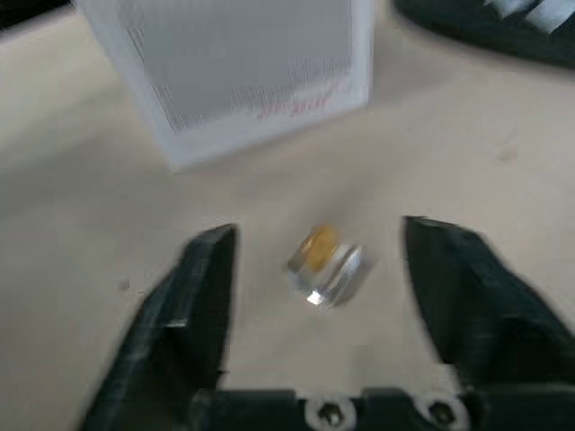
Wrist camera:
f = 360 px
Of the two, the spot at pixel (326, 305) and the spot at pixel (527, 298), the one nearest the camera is the spot at pixel (527, 298).
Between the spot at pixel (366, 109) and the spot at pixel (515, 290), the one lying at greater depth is the spot at pixel (366, 109).
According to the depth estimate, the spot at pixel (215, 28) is 19.9 cm from the camera.
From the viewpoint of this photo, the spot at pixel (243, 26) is 20.3 cm away.
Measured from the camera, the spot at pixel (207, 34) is 20.0 cm away.
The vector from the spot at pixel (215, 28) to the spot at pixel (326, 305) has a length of 16.4 cm.
